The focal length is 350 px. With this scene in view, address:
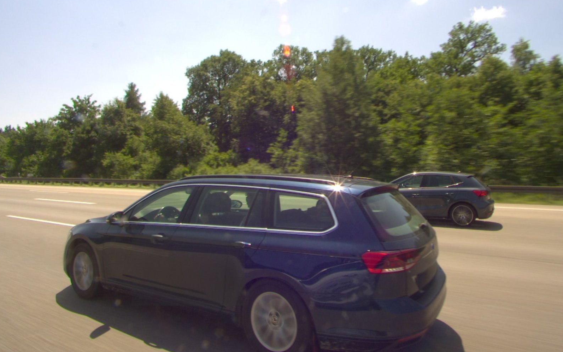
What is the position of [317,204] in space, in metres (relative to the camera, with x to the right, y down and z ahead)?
(0.37, 0.29, 3.59)

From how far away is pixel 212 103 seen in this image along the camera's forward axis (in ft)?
191

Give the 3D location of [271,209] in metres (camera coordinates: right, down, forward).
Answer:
(-0.08, 0.27, 2.90)

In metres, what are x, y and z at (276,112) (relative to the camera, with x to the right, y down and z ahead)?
(-0.63, -8.24, 46.69)

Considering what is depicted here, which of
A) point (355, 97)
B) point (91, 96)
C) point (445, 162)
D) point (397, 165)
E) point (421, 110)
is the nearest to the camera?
point (445, 162)

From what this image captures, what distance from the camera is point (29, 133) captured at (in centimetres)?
5780

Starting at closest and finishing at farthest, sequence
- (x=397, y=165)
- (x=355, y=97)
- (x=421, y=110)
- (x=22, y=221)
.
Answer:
(x=22, y=221) → (x=397, y=165) → (x=355, y=97) → (x=421, y=110)

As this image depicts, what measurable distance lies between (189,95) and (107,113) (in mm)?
14437

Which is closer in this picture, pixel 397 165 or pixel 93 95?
pixel 397 165

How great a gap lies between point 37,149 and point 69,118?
9.00 m

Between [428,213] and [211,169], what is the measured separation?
116ft

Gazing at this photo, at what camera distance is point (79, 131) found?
153 ft

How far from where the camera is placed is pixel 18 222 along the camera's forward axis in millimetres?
10688

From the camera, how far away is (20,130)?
196 ft

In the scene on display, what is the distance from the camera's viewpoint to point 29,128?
5995 cm

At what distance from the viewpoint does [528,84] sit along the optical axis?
31.0m

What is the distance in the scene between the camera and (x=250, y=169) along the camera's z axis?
103ft

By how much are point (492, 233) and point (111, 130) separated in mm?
47371

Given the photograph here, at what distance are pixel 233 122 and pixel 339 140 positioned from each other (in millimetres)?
19802

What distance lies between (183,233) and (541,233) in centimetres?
881

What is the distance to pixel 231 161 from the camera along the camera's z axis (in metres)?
41.3

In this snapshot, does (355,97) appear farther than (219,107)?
No
